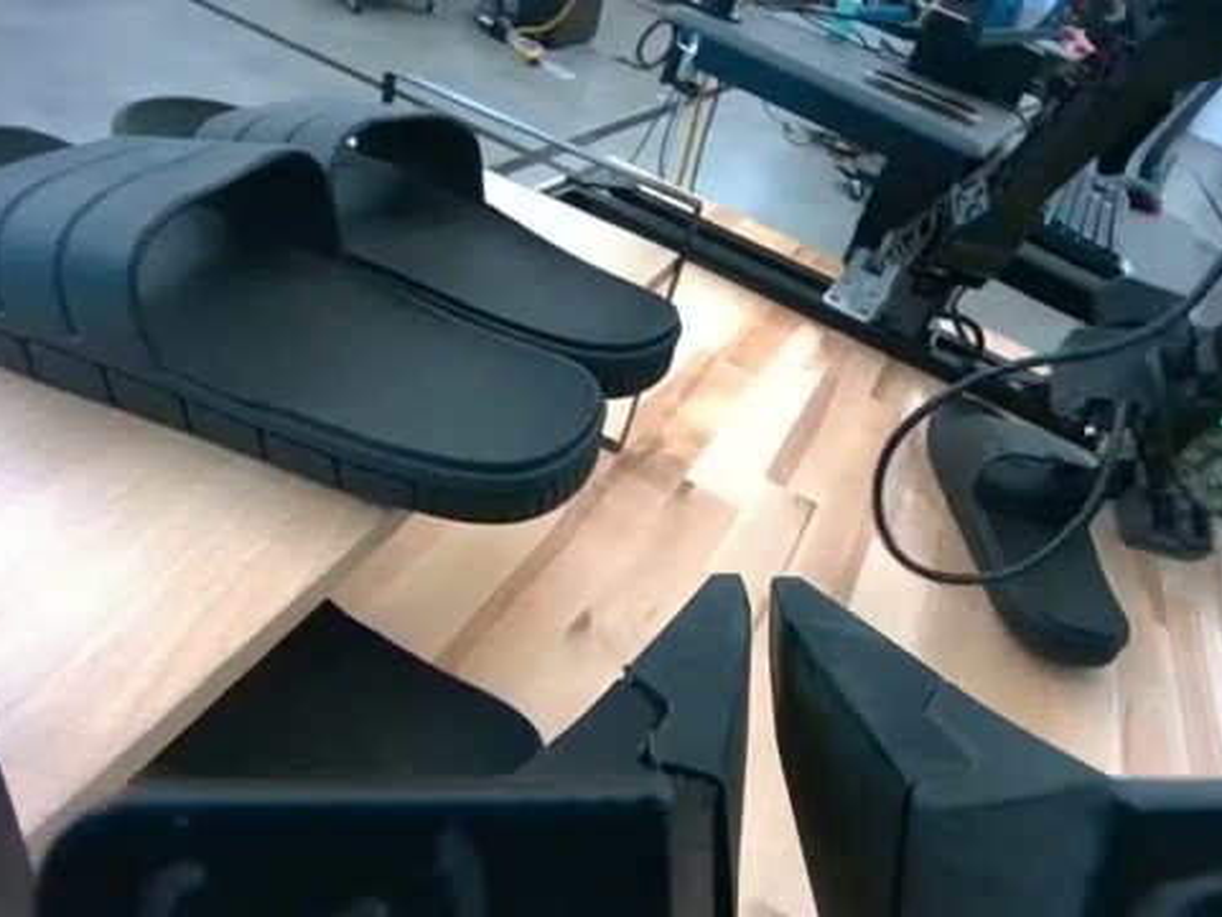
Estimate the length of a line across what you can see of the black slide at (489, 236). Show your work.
True size ≈ 20.4 cm
Edge pixels: (251, 107), (676, 338)
Apparent size = √((676 - 251)² + (338 - 107)²) = 484 px
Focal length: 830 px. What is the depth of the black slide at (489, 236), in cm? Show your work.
Depth = focal length × true size / apparent size = 830 × 20.4 / 484 = 35.0 cm
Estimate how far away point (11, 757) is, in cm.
17.5
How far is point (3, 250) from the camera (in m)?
0.237
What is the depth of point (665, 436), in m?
0.551
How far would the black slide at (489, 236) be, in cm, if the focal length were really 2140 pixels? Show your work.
Depth = focal length × true size / apparent size = 2140 × 20.4 / 484 = 90.2 cm
